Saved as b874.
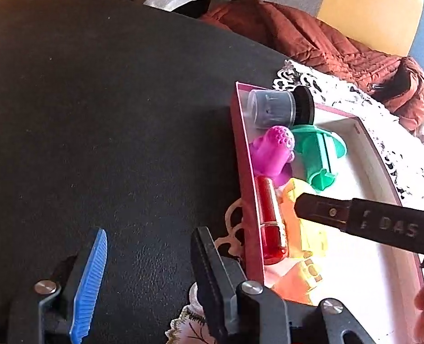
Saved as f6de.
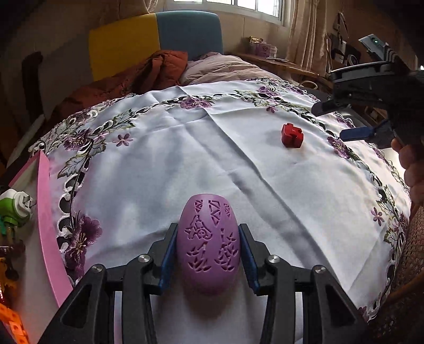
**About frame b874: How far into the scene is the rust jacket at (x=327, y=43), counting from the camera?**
It's roughly 71.0 cm from the lens.

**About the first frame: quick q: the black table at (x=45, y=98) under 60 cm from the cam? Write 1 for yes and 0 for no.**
1

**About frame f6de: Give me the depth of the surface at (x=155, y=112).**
I'd estimate 25.0 cm.

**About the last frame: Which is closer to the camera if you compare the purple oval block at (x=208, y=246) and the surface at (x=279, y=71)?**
The purple oval block at (x=208, y=246) is closer to the camera.

